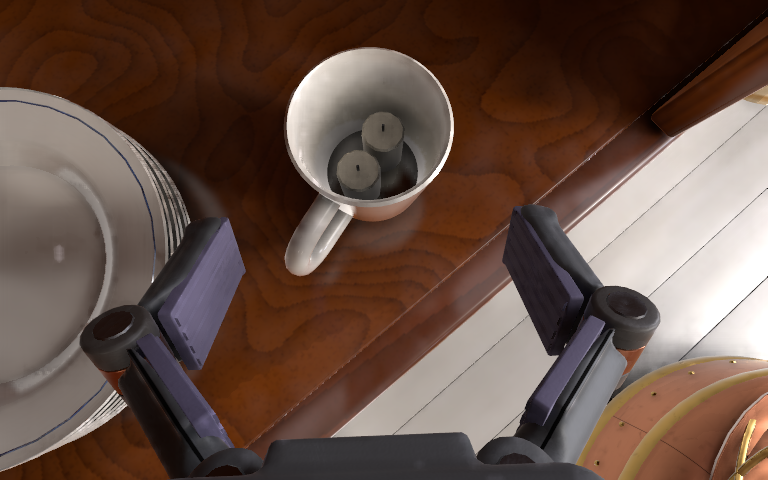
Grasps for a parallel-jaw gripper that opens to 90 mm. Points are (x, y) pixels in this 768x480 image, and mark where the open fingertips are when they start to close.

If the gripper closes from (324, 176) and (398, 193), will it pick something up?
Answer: No

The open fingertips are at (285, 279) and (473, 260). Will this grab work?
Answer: No

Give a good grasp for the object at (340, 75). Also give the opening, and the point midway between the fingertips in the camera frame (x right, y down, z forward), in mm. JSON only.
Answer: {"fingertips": [[291, 174], [451, 162]], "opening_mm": 90, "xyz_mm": [-7, -40, 212]}

